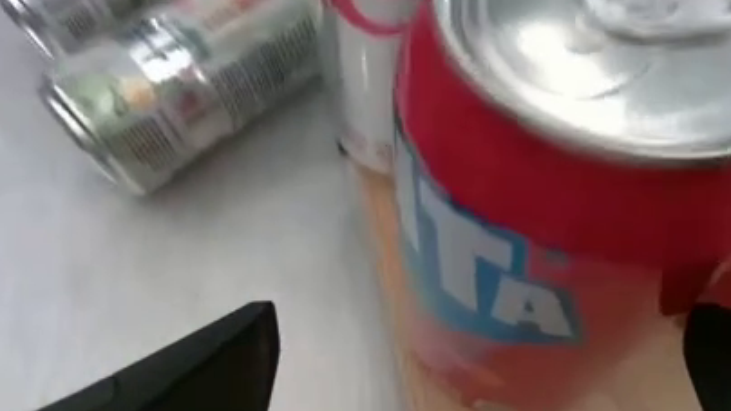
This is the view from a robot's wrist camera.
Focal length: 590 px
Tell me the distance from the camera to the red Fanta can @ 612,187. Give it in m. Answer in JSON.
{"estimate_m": 0.070}
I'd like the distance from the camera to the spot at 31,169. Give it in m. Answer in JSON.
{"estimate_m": 0.278}
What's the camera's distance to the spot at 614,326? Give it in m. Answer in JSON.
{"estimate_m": 0.097}
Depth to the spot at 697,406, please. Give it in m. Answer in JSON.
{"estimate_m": 0.161}
